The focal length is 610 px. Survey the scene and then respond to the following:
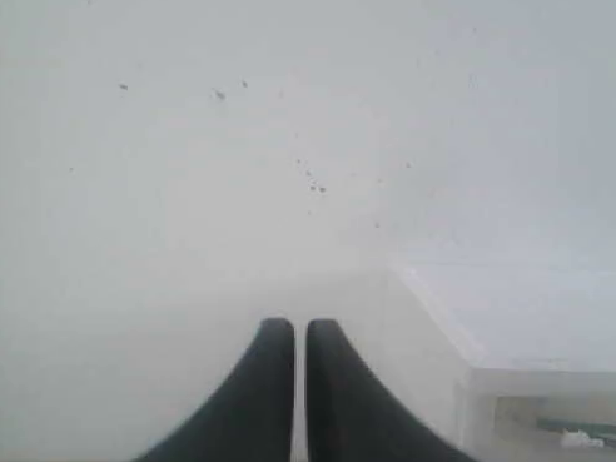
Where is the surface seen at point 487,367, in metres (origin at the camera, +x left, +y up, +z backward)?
(-0.124, -0.094, -0.430)

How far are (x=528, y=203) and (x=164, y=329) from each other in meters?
0.420

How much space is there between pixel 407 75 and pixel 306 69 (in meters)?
0.102

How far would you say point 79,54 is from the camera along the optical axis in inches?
23.75

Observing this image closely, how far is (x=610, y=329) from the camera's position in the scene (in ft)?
1.684

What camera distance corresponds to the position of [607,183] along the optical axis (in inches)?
26.10

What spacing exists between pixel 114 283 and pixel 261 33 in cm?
30.5

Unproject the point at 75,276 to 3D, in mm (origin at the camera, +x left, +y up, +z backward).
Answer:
(248, -48, -661)

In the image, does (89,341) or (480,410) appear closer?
(480,410)

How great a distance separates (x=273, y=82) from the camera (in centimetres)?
61.6

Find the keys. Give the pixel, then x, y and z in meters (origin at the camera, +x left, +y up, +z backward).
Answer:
(590,431), at (-0.206, -0.146, -0.459)

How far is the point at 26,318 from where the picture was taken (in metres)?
0.668

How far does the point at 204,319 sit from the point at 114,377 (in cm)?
12.1

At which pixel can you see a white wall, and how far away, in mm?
(159, 135), 624 mm

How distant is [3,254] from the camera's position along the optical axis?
0.648 m

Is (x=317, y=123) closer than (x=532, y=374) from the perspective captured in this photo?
No

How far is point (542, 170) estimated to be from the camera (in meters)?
0.655

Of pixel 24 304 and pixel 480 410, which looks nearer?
pixel 480 410

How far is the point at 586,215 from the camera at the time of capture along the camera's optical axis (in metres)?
0.673
